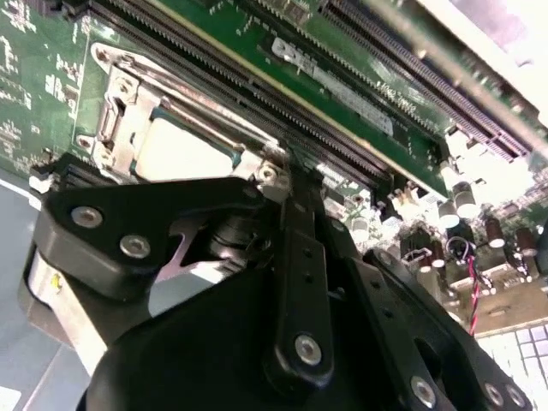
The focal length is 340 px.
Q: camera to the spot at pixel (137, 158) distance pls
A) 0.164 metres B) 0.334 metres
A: A
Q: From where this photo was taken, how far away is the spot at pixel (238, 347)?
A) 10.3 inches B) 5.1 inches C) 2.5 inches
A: C
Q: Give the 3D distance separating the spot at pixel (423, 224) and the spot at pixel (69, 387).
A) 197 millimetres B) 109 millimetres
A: A
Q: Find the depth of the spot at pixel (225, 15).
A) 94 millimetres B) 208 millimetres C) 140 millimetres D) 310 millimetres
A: A
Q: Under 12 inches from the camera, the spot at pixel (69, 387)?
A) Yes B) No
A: A
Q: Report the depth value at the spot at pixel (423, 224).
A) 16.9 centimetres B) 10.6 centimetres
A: A
